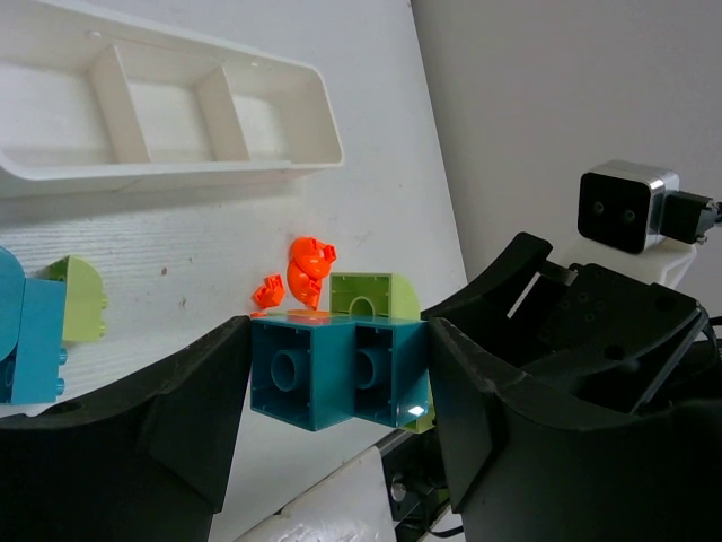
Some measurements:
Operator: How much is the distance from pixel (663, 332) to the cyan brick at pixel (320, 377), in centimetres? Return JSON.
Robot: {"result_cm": 15.3}
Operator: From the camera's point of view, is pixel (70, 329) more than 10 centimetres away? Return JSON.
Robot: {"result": true}
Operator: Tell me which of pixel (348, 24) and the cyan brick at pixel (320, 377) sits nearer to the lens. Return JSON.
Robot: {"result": "cyan brick at pixel (320, 377)"}
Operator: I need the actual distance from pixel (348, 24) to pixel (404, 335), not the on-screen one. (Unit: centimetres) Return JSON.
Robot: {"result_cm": 58.8}
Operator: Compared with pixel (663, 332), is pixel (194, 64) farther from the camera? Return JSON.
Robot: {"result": true}
